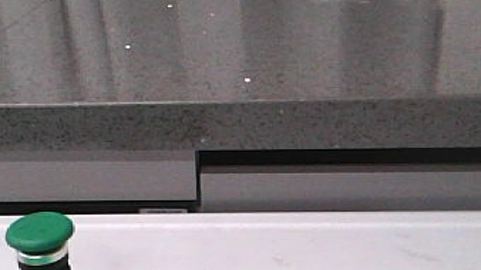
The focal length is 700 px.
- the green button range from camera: 392 mm
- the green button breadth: 37 mm
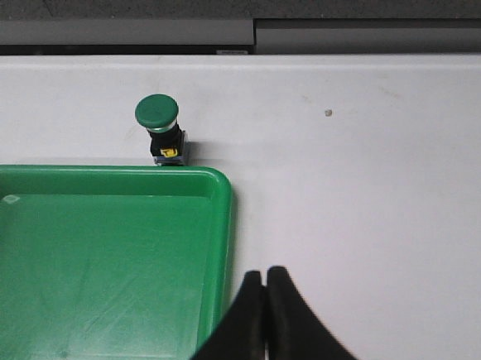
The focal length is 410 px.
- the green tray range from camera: 375 mm
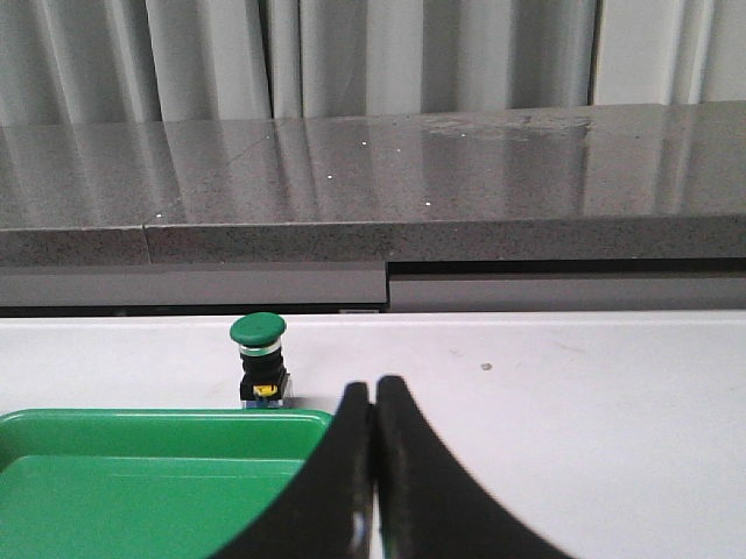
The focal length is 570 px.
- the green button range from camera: 395 mm
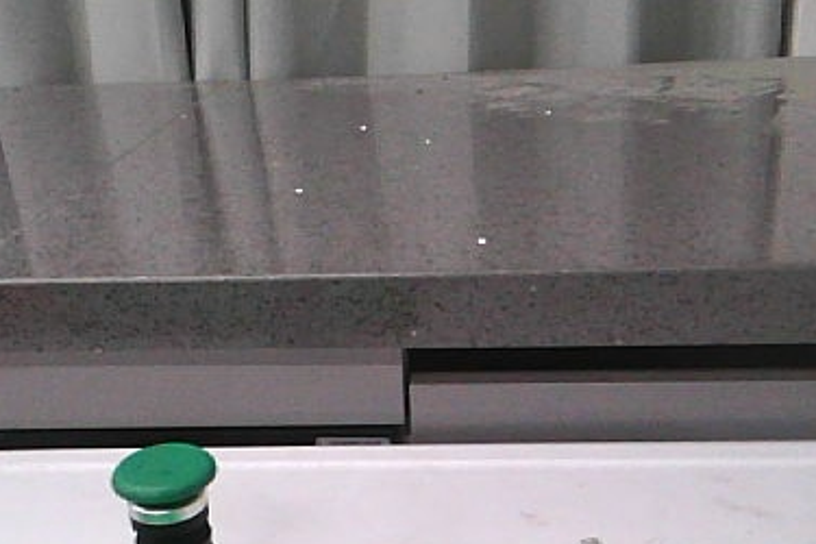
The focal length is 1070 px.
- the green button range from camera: 396 mm
